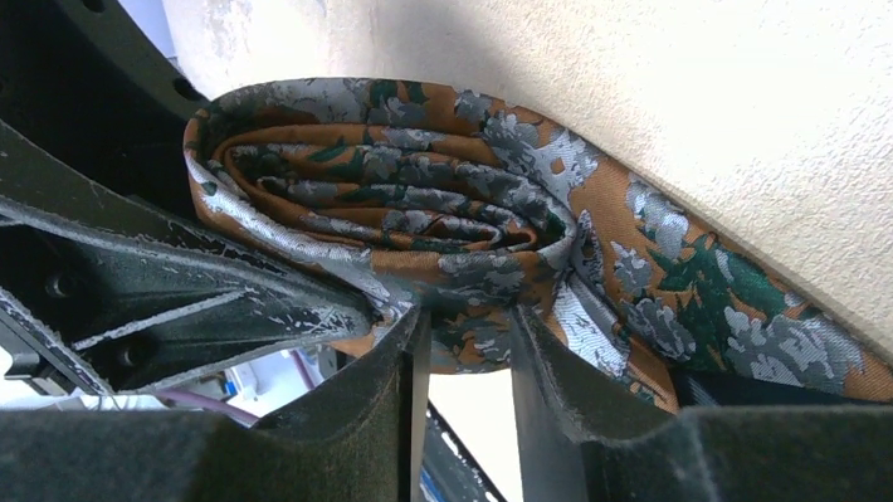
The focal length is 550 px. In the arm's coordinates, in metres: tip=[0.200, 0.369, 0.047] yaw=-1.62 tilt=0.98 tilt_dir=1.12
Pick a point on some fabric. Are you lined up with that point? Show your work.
Fabric: pixel (408, 185)
Where the gripper would land if lowered vertically: (469, 313)
Offset right in the image ≈ -0.027 m
Offset up in the image ≈ 0.029 m
Image right, in the arm's axes = (cos(yaw), sin(yaw)) = (cos(-1.62), sin(-1.62)) = (-0.049, -0.999)
Image up, in the arm's axes = (-sin(yaw), cos(yaw)) = (0.999, -0.049)
Move = offset right × image right + offset up × image up = -0.027 × (-0.049, -0.999) + 0.029 × (0.999, -0.049) = (0.030, 0.026) m
Goal = tip + move = (0.200, 0.369) + (0.030, 0.026) = (0.230, 0.395) m
Distance to move = √(0.030² + 0.026²) = 0.040 m
Lined up (within 0.02 m)? 0.040 ≥ 0.02, so no
